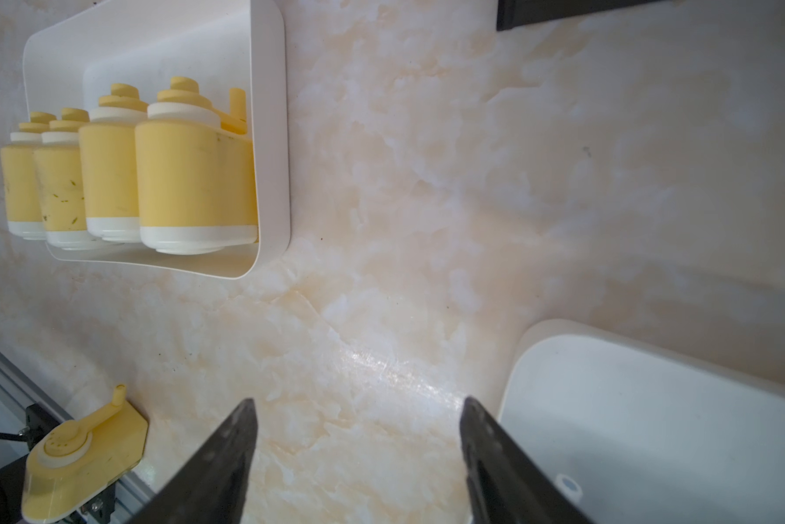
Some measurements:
- required fingertip move to reach the yellow sharpener @ <86, 454>: Left by 25 centimetres; down by 18 centimetres; forward by 10 centimetres.
